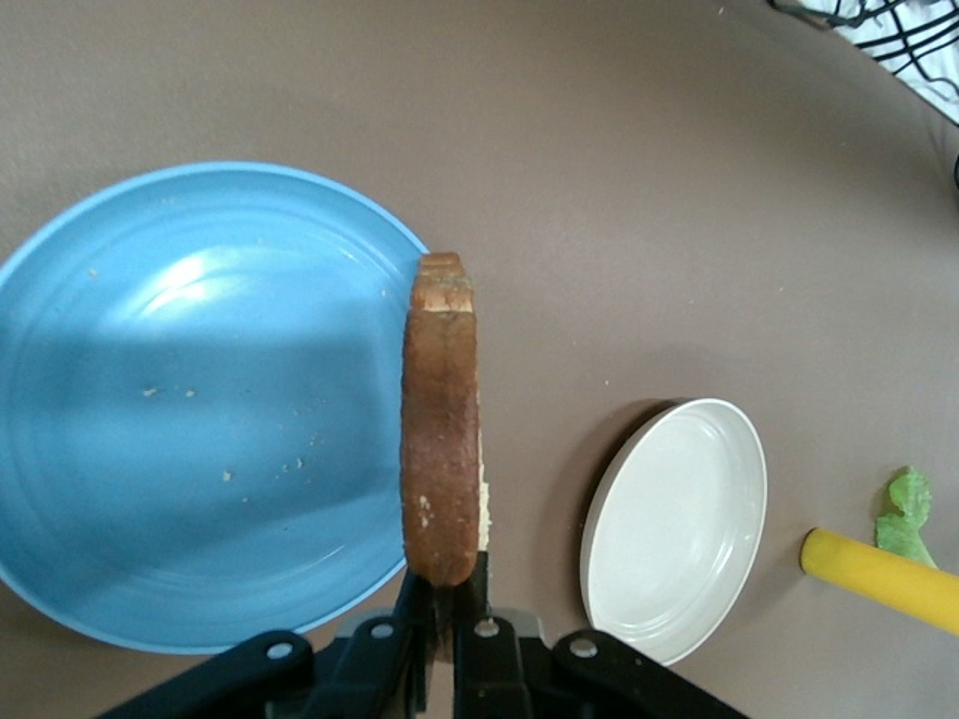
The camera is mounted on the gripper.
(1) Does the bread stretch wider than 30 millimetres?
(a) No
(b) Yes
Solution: a
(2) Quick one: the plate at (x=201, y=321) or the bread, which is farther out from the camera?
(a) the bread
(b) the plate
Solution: b
